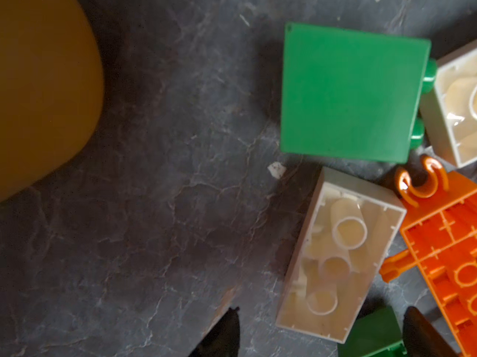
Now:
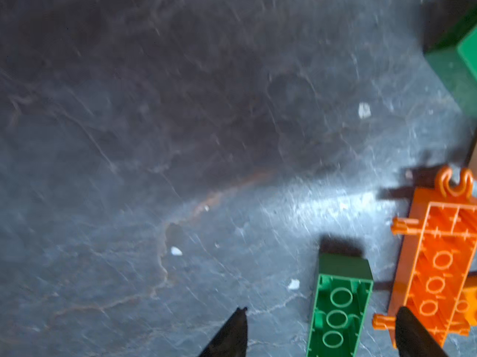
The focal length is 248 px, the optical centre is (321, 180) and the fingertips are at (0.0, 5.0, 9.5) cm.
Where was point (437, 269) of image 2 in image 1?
[468, 287]
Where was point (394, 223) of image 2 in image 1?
[381, 272]
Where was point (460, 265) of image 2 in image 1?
out of view
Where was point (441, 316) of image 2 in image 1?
out of view
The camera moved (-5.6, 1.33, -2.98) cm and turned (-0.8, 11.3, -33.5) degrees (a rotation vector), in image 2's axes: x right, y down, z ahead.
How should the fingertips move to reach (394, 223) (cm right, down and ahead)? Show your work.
Match in image 1: (381, 272)
Lens distortion: small
Without the rotation = (381, 272) rotated by (0.8, -11.3, 33.5) degrees = (275, 271)
Disparity in x = 275 - 394 = -119 px
Pixels from centre = 275 - 321 = -46 px
Depth = (focal length * move right - pixels from centre * move ahead) / disparity = (248 * (-5.6) - (-46) * (-2.98)) / (-119) = (-1388.8 - 137.08) / (-119) = -1525.88 / (-119) = 12.8 cm
Right of the camera = (x - centre x) * depth / focal length = (394 - 321) * 12.8 / 248 = 3.8 cm
Down from the camera = (y - centre y) * depth / focal length = (223 - 180) * 12.8 / 248 = 2.2 cm
Offset = (right, down, depth) - fingertips = (3.8, 2.2, 12.8) - (0.0, 5.0, 9.5) = (3.8, -2.8, 3.3) cm
If I closed now, would that point be between the fingertips? no
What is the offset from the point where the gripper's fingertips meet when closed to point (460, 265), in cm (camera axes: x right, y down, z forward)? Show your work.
Match in image 1: out of view, so can't triangulate
Depth by eye: about 14.1 cm
Right of the camera: about 7.9 cm
Down from the camera: about 4.6 cm
Offset = (right, down, depth) - fingertips = (7.9, 4.6, 14.1) - (0.0, 5.0, 9.5) = (7.9, -0.4, 4.6) cm
If I closed now, would that point be between the fingertips? no
